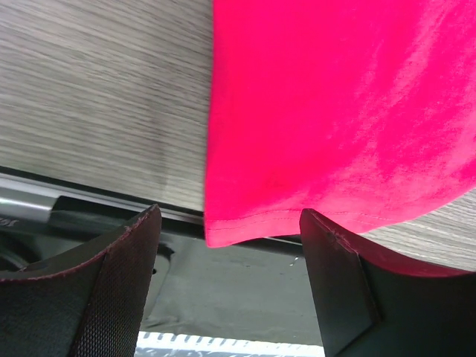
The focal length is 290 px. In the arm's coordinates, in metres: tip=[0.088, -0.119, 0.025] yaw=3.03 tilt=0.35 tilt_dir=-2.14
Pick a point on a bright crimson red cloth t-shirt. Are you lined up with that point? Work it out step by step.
Bright crimson red cloth t-shirt: at (343, 111)
Going straight down, the gripper lands at: (227, 196)
Gap right in the picture ~ 0.057 m
Gap up in the picture ~ 0.047 m
Picture right, in the arm's axes = (cos(yaw), sin(yaw)) = (cos(3.03), sin(3.03)) = (-0.994, 0.111)
Picture up, in the arm's axes = (-sin(yaw), cos(yaw)) = (-0.111, -0.994)
Move = gap right * picture right + gap up * picture up = 0.057 * (-0.994, 0.111) + 0.047 * (-0.111, -0.994) = (-0.062, -0.040) m
Goal = tip + move = (0.088, -0.119) + (-0.062, -0.040) = (0.026, -0.159) m
Length of the move = sqrt((-0.062)**2 + (-0.040)**2) = 0.074 m
Lined up (within 0.02 m)? 0.074 >= 0.02, so no
